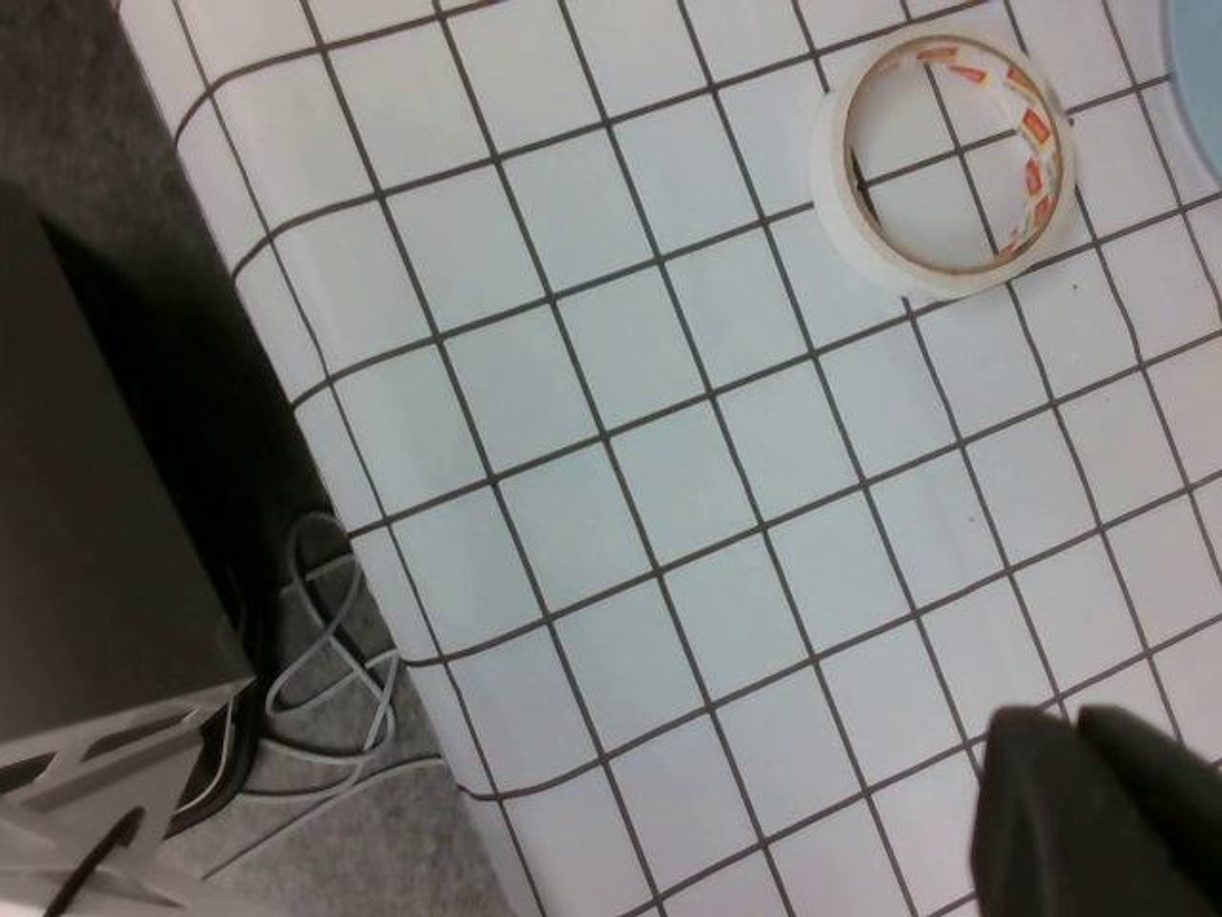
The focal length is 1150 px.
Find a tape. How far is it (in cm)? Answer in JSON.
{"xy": [1007, 77], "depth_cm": 42.0}
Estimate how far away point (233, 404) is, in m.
1.099
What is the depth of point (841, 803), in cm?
40.1
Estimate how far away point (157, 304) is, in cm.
108.9
